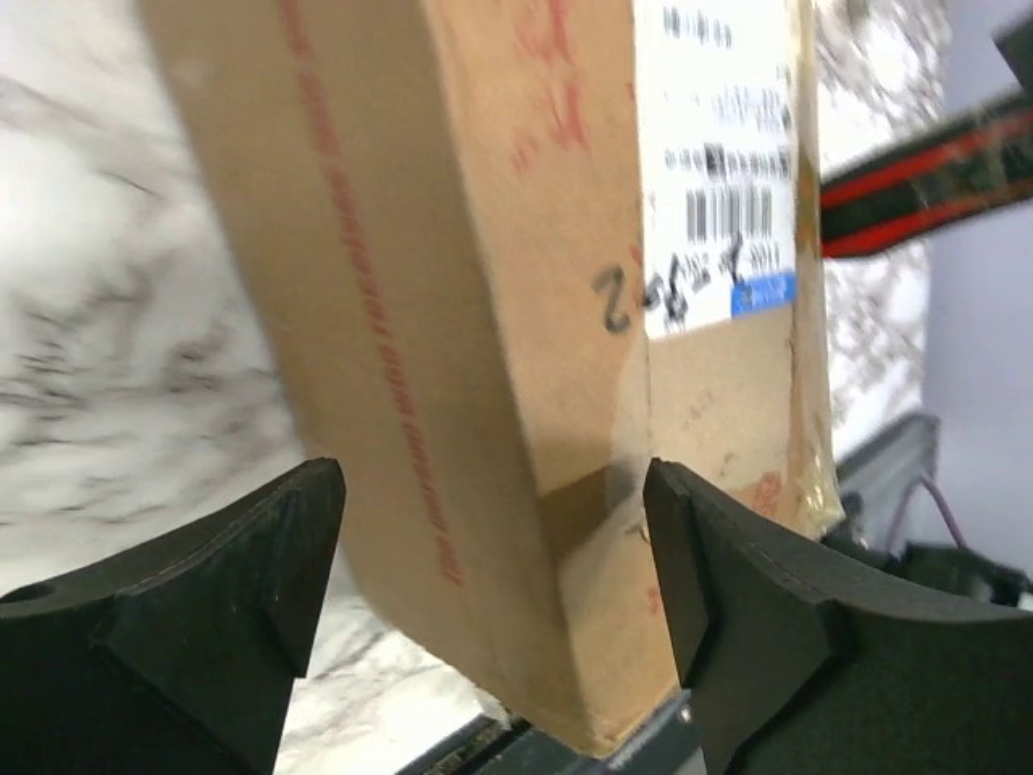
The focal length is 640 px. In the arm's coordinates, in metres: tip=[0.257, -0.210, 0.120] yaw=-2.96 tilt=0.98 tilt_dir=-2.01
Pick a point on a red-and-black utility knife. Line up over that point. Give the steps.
Red-and-black utility knife: pixel (966, 168)
Going straight down, the gripper lands at: (493, 475)
Gap right in the image ≈ 0.131 m
Gap up in the image ≈ 0.081 m
Image right, in the arm's axes = (cos(yaw), sin(yaw)) = (cos(-2.96), sin(-2.96)) = (-0.984, -0.181)
Image up, in the arm's axes = (-sin(yaw), cos(yaw)) = (0.181, -0.984)
Move = gap right × image right + gap up × image up = 0.131 × (-0.984, -0.181) + 0.081 × (0.181, -0.984) = (-0.114, -0.103) m
Target = tip + move = (0.257, -0.210) + (-0.114, -0.103) = (0.143, -0.313) m
Distance to move = √((-0.114)² + (-0.103)²) = 0.154 m
Lined up to begin with (within 0.02 m)? 0.154 ≥ 0.02, so no
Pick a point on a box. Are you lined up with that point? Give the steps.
Box: pixel (422, 165)
Going straight down, the gripper lands at: (493, 475)
Gap right in the image ≈ -0.025 m
Gap up in the image ≈ 0.066 m
Image right, in the arm's axes = (cos(yaw), sin(yaw)) = (cos(-2.96), sin(-2.96)) = (-0.984, -0.181)
Image up, in the arm's axes = (-sin(yaw), cos(yaw)) = (0.181, -0.984)
Move = gap right × image right + gap up × image up = -0.025 × (-0.984, -0.181) + 0.066 × (0.181, -0.984) = (0.037, -0.060) m
Target = tip + move = (0.257, -0.210) + (0.037, -0.060) = (0.294, -0.270) m
Distance to move = √(0.037² + (-0.060)²) = 0.070 m
Lined up (within 0.02 m)? 0.070 ≥ 0.02, so no
